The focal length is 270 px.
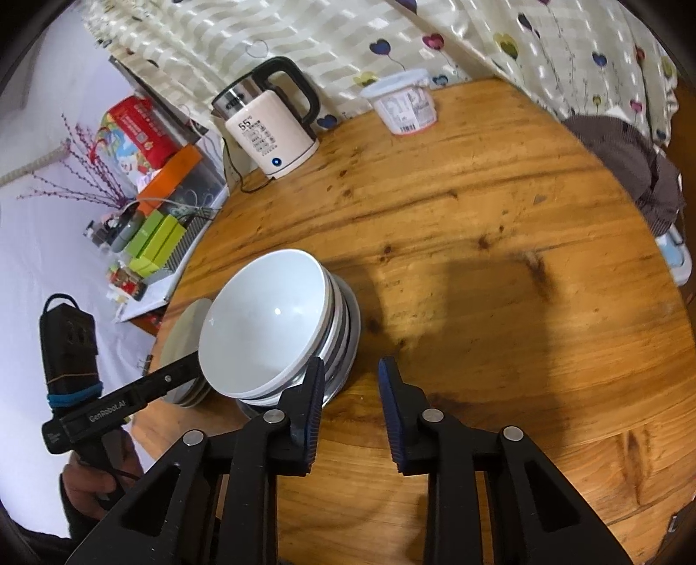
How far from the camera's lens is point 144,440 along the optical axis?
30.7 cm

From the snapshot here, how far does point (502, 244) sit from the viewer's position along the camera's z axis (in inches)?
7.40

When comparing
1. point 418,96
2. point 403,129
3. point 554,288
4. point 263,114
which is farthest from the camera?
point 263,114

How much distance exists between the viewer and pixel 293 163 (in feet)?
1.648

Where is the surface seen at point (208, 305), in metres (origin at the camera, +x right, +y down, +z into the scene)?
(-0.177, 0.013, 0.309)

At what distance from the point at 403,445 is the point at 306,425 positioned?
0.030 meters

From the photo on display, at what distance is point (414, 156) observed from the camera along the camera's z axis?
1.039ft

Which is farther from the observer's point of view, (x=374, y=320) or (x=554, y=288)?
(x=374, y=320)

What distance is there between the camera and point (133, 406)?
122 millimetres

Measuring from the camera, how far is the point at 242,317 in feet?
0.674

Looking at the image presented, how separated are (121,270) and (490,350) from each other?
99.6 centimetres

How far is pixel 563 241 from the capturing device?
0.158 metres

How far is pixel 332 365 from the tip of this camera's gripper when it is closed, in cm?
2.5

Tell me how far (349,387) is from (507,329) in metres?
0.121

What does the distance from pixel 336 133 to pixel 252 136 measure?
7.52 inches

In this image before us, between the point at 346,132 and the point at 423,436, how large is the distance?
57.7 cm

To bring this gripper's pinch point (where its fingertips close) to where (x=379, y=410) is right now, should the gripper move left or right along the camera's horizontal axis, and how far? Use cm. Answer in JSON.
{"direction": "right", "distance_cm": 2.1}

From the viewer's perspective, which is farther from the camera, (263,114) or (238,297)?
(263,114)

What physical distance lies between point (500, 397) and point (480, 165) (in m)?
0.241

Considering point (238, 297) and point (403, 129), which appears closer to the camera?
point (238, 297)

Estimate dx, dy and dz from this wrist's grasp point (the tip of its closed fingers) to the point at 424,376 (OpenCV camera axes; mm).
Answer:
(51, 18, 40)

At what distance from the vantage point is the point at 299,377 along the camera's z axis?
0.139m

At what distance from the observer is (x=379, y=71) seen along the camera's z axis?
1.524 ft

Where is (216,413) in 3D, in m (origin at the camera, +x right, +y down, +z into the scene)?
(-0.146, 0.132, 0.251)

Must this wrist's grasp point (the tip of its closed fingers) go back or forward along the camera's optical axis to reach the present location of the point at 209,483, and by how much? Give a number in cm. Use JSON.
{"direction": "back", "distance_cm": 7.3}

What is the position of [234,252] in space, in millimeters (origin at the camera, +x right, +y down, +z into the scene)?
(-197, -74, 433)

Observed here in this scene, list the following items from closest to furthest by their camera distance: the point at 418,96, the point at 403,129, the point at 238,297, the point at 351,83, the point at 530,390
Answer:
the point at 530,390
the point at 238,297
the point at 418,96
the point at 403,129
the point at 351,83
